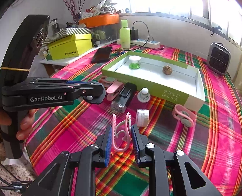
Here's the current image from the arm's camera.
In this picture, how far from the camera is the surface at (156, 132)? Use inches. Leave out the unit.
5.7
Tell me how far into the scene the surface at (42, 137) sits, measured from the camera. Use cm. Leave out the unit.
14.7
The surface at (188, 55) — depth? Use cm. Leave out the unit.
38.7
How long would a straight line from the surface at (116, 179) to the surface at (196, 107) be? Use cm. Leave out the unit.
18.9
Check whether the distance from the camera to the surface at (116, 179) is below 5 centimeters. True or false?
false
